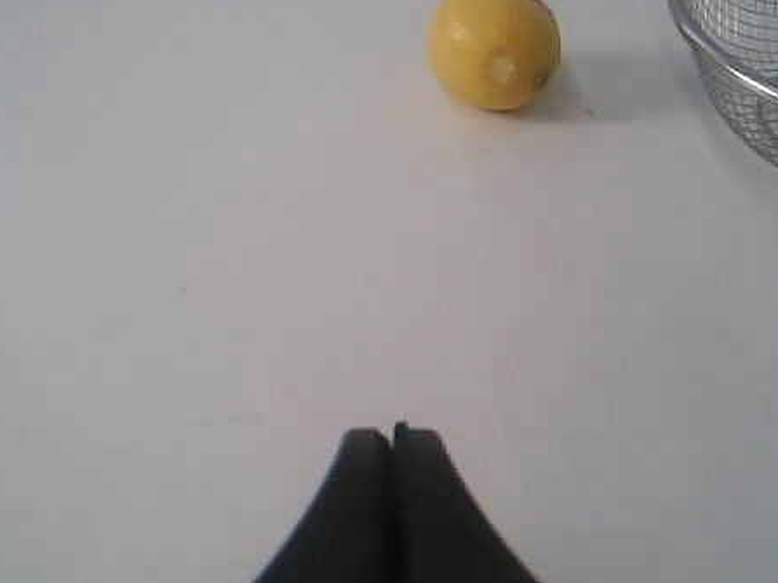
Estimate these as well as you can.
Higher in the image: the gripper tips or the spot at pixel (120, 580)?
the gripper tips
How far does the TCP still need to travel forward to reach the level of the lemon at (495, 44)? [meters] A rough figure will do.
0.27 m
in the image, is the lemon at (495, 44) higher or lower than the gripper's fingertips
higher
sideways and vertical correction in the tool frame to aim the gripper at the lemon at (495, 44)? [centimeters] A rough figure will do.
right 5 cm, then up 3 cm
